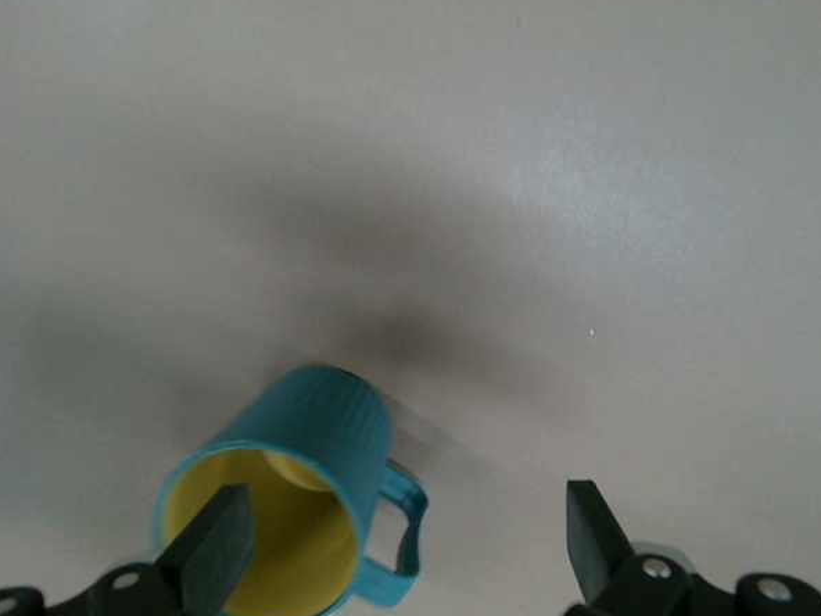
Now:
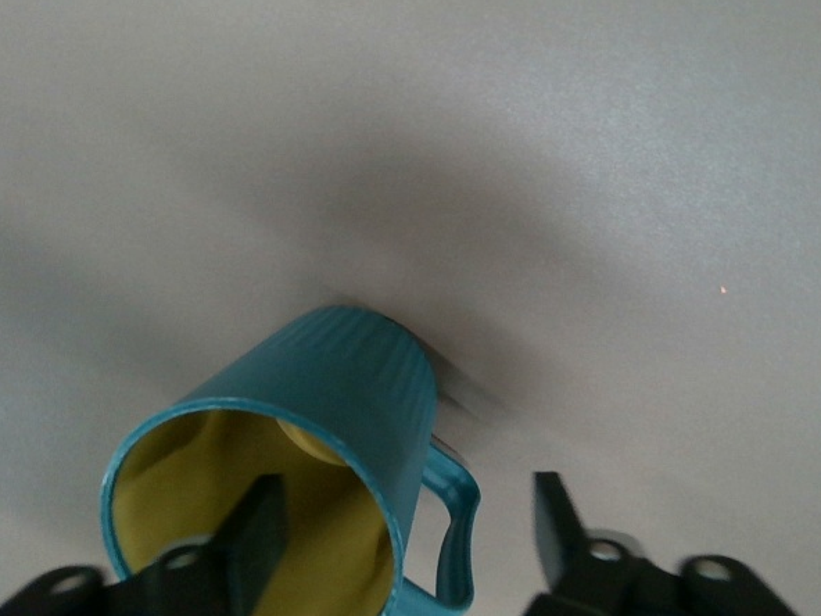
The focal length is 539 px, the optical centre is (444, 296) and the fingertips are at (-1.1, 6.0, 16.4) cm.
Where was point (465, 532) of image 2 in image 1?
[416, 528]
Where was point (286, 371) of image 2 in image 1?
[276, 419]
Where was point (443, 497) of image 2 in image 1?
[400, 506]
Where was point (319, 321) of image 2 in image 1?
[299, 379]
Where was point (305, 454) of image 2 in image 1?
[290, 483]
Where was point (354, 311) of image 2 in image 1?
[323, 369]
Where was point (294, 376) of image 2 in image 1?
[282, 423]
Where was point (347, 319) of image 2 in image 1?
[318, 376]
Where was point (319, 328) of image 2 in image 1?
[299, 385]
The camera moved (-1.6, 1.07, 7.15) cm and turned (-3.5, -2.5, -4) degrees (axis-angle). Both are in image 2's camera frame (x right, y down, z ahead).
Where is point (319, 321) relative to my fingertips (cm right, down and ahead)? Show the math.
Match in image 1: (299, 379)
Lens distortion: small
Without the rotation = (299, 379) rotated by (3.5, 2.5, 4) degrees = (321, 336)
Shift in y = 336 - 321 = 15 px
Pixels from centre = 336 - 296 = 40 px
Depth = (focal length · move down - pixels from centre · move ahead) / shift = (539 · 1.07 - 40 · 7.15) / 15 = (576.73 - 286) / 15 = 290.73 / 15 = 19.4 cm
Right of the camera = (x - centre x) · depth / focal length = (319 - 444) · 19.4 / 539 = -4.5 cm
Down from the camera = (y - centre y) · depth / focal length = (321 - 296) · 19.4 / 539 = 0.9 cm
Offset = (right, down, depth) - fingertips = (-4.5, 0.9, 19.4) - (-1.1, 6.0, 16.4) = (-3.4, -5.1, 3.0) cm
Between the fingers? no
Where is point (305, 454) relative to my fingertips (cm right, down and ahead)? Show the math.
Match in image 1: (290, 483)
Lens distortion: small
Without the rotation = (290, 483) rotated by (3.5, 2.5, 4) degrees = (307, 435)
Shift in y = 435 - 454 = -19 px
Pixels from centre = 435 - 296 = 139 px
Depth = (focal length · move down - pixels from centre · move ahead) / shift = (539 · 1.07 - 139 · 7.15) / (-19) = (576.73 - 993.85) / (-19) = -417.12 / (-19) = 22.0 cm
Right of the camera = (x - centre x) · depth / focal length = (305 - 444) · 22.0 / 539 = -5.7 cm
Down from the camera = (y - centre y) · depth / focal length = (454 - 296) · 22.0 / 539 = 6.4 cm
Offset = (right, down, depth) - fingertips = (-5.7, 6.4, 22.0) - (-1.1, 6.0, 16.4) = (-4.6, 0.4, 5.6) cm
Between the fingers? no
